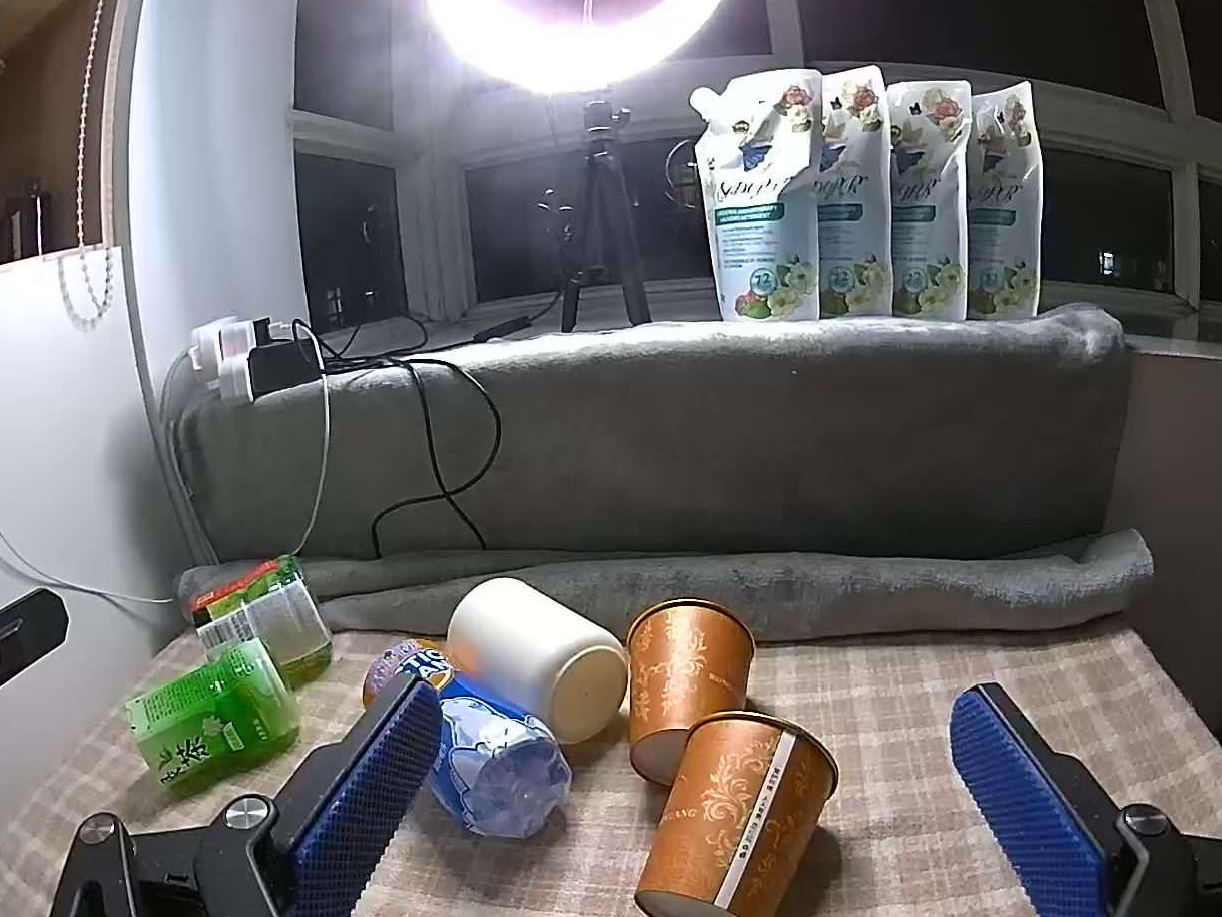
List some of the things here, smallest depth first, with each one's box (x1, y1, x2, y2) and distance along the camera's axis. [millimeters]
1. clear blue plastic bottle: [365, 641, 572, 838], 247 mm
2. clear green plastic container: [127, 638, 300, 789], 287 mm
3. brown paper cup: [626, 599, 755, 786], 306 mm
4. white refill pouch: [446, 577, 628, 744], 316 mm
5. clear green plastic container: [192, 556, 333, 689], 359 mm
6. gray blanket: [306, 531, 1153, 641], 403 mm
7. gray blanket: [177, 307, 1129, 561], 403 mm
8. white refill pouch: [886, 81, 971, 321], 430 mm
9. white refill pouch: [968, 83, 1044, 318], 435 mm
10. white refill pouch: [691, 70, 822, 321], 451 mm
11. white refill pouch: [815, 66, 893, 318], 460 mm

